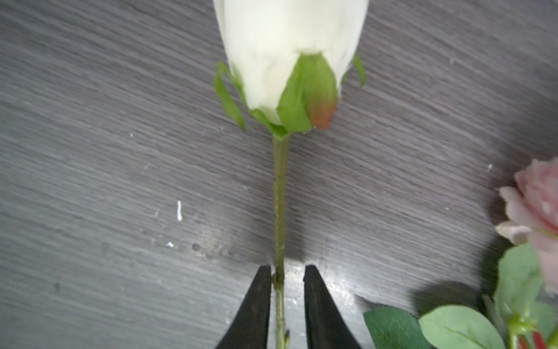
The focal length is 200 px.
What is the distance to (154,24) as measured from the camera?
87 millimetres

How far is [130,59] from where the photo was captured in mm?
89

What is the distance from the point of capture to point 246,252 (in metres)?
0.104

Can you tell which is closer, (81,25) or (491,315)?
(81,25)

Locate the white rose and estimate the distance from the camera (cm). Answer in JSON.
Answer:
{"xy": [290, 45], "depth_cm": 5.3}

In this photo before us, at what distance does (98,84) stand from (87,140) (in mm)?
25

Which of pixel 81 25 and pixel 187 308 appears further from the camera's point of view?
pixel 187 308

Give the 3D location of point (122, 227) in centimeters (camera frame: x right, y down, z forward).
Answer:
(-8.4, 2.9, 10.0)

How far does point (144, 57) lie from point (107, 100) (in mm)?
26

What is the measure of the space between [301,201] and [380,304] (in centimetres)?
7.5

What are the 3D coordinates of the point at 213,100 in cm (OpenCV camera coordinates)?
(-3.4, -3.0, 9.3)

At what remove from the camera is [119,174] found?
3.77 inches

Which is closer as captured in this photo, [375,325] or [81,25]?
[81,25]

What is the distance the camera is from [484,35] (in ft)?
0.299

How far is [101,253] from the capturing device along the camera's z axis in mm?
101

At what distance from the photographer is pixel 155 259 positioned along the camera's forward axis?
0.337ft

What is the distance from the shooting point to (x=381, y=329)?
0.107 m
